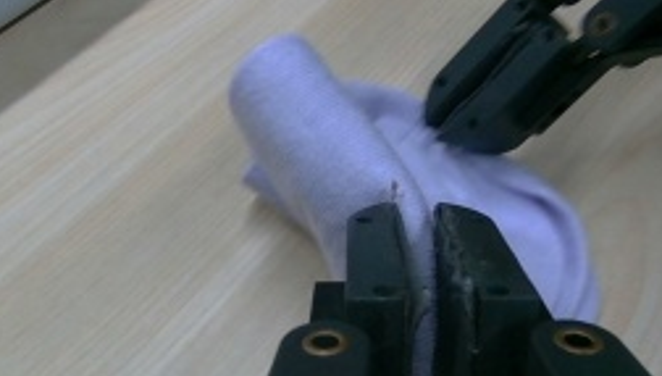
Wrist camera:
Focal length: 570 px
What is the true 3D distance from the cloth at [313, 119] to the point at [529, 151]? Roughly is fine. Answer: 10 cm
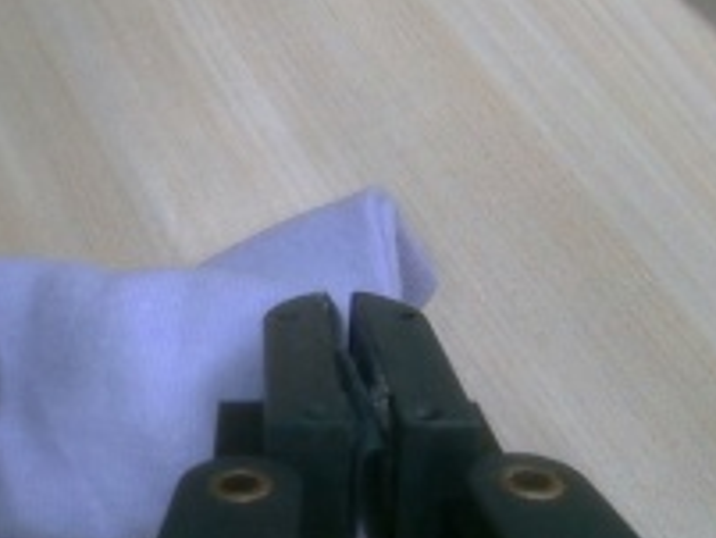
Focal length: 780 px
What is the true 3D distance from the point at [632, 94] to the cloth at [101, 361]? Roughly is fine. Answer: 13 cm
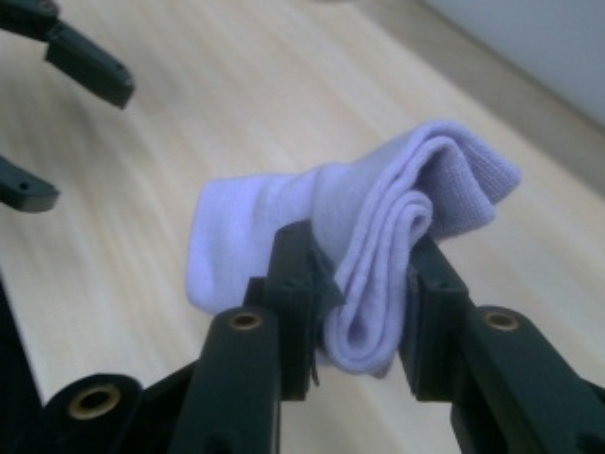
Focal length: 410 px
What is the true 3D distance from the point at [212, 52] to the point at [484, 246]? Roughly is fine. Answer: 19 cm
